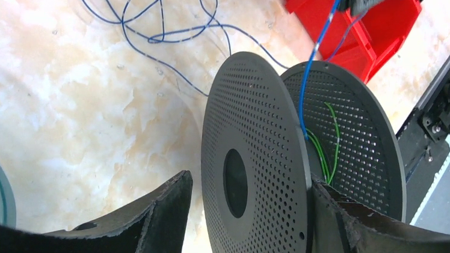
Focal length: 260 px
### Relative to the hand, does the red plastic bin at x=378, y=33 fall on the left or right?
right

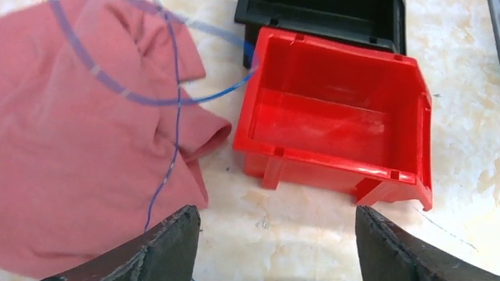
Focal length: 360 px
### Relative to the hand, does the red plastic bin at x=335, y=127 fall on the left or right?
right

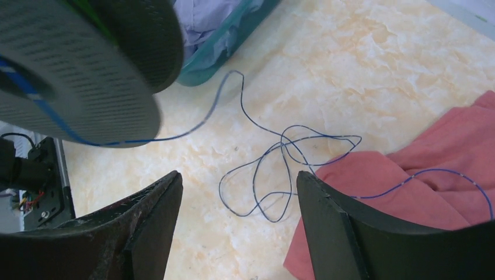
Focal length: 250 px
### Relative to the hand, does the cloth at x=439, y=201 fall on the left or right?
right

